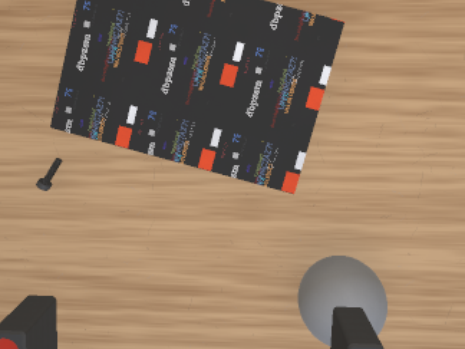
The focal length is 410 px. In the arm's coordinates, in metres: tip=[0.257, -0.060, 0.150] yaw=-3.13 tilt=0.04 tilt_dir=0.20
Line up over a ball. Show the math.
Ball: at (339, 290)
Where the gripper would land: (237, 165)
Error right in the picture ≈ 0.076 m
Error up in the picture ≈ -0.076 m
Picture right, in the arm's axes = (cos(yaw), sin(yaw)) = (cos(-3.13), sin(-3.13)) = (-1.000, -0.012)
Picture up, in the arm's axes = (-sin(yaw), cos(yaw)) = (0.012, -1.000)
Move = error right × picture right + error up × picture up = 0.076 × (-1.000, -0.012) + (-0.076) × (0.012, -1.000) = (-0.077, 0.075) m
Goal = tip + move = (0.257, -0.060) + (-0.077, 0.075) = (0.180, 0.015) m
Distance to move = √((-0.077)² + 0.075²) = 0.107 m
Lined up already (within 0.02 m)? 0.107 ≥ 0.02, so no
